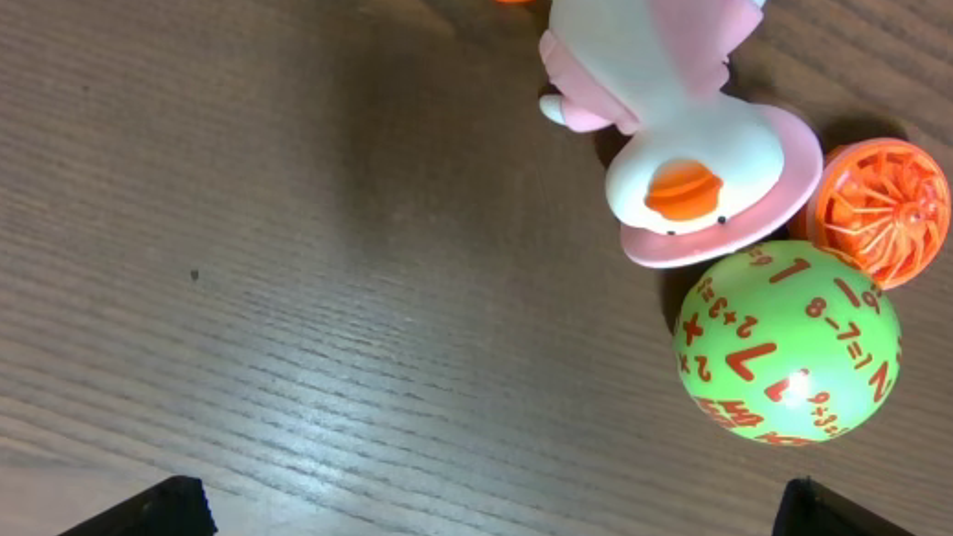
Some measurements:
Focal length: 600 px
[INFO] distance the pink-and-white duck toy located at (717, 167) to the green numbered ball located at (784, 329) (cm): 4.9
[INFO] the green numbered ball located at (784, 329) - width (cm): 6.1
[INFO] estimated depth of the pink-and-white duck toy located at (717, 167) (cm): 16.7
